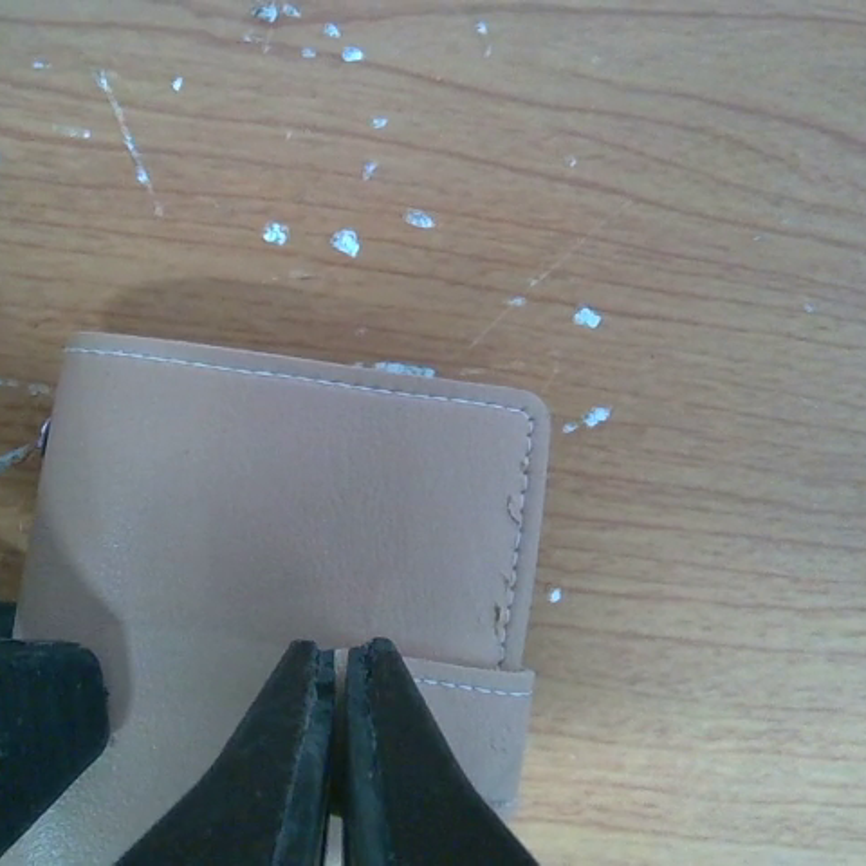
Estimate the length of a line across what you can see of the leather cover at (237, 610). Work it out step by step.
True size ~ 7.4 cm
Edge pixels: (21, 596), (525, 630)
Size in the image = sqrt((525 - 21)**2 + (630 - 596)**2) = 505 px
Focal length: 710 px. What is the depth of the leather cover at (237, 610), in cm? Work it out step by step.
Depth = focal length * true size / size in the image = 710 * 7.4 / 505 = 10.4 cm
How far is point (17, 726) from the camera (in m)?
0.085
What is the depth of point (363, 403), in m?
0.104
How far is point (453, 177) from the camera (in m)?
0.125
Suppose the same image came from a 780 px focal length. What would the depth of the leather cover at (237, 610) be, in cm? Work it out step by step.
Depth = focal length * true size / size in the image = 780 * 7.4 / 505 = 11.4 cm
